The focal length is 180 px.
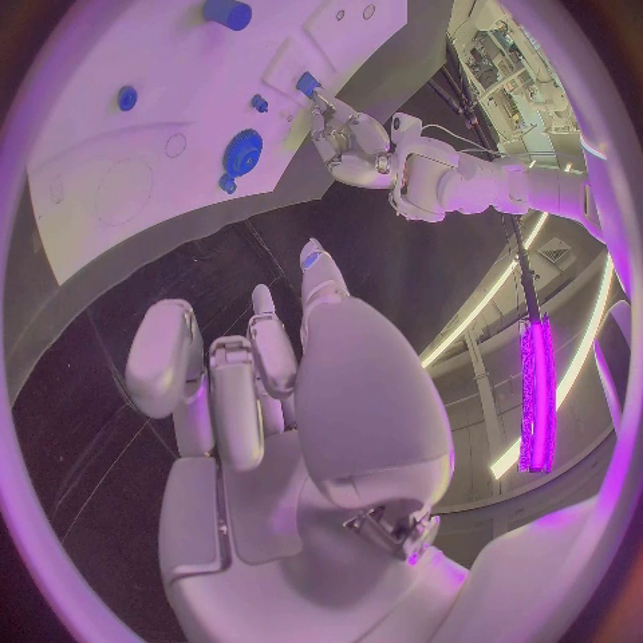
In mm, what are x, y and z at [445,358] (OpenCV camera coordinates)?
(2148, 501, 2498)

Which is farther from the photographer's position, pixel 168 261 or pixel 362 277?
pixel 362 277

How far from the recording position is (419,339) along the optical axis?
1127 mm

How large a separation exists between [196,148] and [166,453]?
0.77 m

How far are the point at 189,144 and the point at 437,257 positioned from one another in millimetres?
1091

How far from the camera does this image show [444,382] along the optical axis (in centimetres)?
233.9

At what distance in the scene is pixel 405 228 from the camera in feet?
2.62

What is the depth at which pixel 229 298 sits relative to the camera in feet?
2.42

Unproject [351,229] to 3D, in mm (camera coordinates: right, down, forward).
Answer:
(184, -364, 851)

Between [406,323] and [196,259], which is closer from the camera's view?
[196,259]

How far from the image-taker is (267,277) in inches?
35.19

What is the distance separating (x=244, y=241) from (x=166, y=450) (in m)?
0.82

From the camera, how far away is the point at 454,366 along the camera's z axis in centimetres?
231.1

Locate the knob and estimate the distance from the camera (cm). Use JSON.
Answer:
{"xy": [241, 149], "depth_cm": 18.1}

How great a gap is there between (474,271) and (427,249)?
0.36 meters

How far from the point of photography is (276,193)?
39.8 centimetres

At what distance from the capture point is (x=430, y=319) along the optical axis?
1.04m

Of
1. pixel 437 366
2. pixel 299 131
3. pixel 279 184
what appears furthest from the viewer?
pixel 437 366
